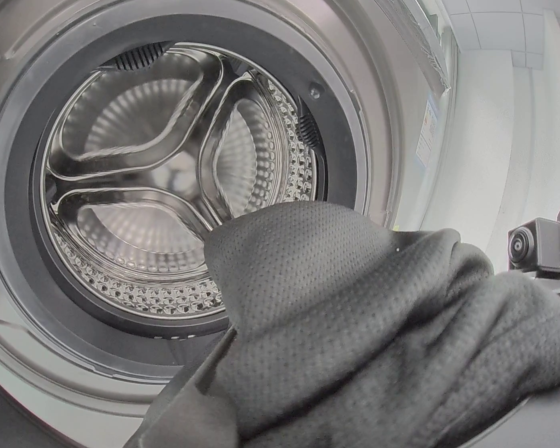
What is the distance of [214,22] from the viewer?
0.277ft

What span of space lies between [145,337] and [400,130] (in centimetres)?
35.9

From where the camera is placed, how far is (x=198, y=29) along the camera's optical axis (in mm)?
85

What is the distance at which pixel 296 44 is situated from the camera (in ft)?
0.377

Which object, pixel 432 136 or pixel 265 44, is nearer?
pixel 265 44

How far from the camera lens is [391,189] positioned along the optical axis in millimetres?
232

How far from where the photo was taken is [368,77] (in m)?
0.164

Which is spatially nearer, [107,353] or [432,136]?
[107,353]

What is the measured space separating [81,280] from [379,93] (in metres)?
0.346

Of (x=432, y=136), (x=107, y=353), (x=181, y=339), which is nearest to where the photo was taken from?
(x=107, y=353)

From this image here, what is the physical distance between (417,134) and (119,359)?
15.60 inches

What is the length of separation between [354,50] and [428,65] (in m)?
0.158

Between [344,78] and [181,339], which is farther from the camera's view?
[181,339]

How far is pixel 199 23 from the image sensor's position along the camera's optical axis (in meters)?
0.082

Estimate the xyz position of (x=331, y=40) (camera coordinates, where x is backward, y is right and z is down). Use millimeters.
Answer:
(-132, 45, -151)

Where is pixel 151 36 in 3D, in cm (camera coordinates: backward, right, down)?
(-7.3, -6.9, -10.2)

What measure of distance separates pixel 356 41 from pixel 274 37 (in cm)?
9.0

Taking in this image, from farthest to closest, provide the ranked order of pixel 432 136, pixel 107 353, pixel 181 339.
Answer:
pixel 432 136 → pixel 181 339 → pixel 107 353

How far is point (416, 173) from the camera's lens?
24.7 cm

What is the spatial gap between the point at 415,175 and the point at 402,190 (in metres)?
0.036

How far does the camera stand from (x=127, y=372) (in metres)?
0.127

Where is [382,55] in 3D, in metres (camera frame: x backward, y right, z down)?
(-0.159, 0.108, -0.169)

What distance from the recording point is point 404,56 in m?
0.173
